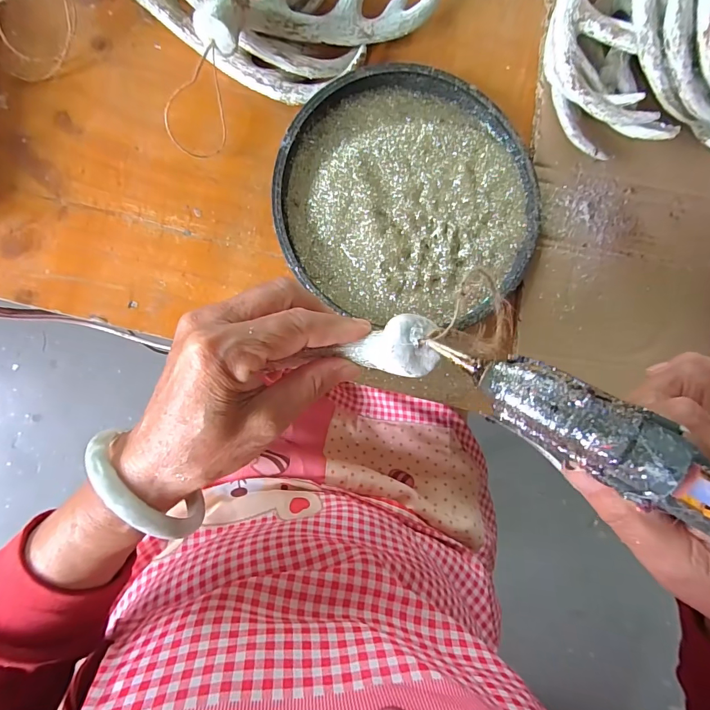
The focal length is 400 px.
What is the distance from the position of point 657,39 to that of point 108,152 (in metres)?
0.44

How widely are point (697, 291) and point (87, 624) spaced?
0.55 m

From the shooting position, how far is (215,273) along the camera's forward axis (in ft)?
1.13

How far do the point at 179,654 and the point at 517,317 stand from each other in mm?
342

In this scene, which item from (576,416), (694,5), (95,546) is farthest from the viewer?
(694,5)

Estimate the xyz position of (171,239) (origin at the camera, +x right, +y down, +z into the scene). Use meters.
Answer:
(-0.154, -0.097, 0.337)

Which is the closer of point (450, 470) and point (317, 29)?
point (317, 29)

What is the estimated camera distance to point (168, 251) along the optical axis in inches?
13.25

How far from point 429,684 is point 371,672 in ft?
0.09

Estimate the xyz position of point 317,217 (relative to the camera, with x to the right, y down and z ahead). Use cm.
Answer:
(-3.3, -11.9, 34.6)

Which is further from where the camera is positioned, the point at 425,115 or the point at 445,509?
the point at 445,509

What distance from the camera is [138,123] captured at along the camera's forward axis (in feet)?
1.11

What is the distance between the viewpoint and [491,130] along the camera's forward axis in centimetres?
36.8

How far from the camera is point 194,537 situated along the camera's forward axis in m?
0.34

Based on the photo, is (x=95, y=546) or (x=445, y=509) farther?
(x=445, y=509)

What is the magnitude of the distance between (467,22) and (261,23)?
0.662 feet

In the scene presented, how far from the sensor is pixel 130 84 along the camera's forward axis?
0.34 m

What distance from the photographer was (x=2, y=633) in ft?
0.62

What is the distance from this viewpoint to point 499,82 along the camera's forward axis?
1.268 ft

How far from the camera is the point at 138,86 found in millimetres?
342

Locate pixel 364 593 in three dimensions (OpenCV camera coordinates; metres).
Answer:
(0.006, 0.152, 0.255)

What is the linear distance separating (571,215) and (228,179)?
1.029ft

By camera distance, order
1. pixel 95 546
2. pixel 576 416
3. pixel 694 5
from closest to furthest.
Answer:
pixel 576 416
pixel 95 546
pixel 694 5
